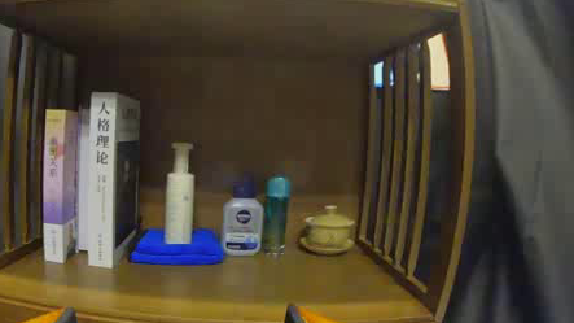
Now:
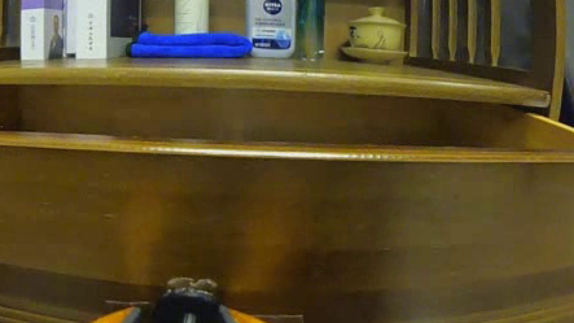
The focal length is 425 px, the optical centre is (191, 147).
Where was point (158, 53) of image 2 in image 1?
[152, 261]
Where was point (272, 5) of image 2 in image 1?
[243, 216]
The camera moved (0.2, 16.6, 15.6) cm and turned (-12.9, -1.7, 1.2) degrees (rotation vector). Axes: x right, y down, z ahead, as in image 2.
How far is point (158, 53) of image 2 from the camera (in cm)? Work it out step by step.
Same point in image 1: (152, 261)
Lens distortion: too large to triangulate
Depth by eye ≈ 45.3 cm
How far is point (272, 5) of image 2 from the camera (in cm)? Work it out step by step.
Same point in image 1: (243, 216)
Lens distortion: too large to triangulate
Depth by eye ≈ 48.4 cm
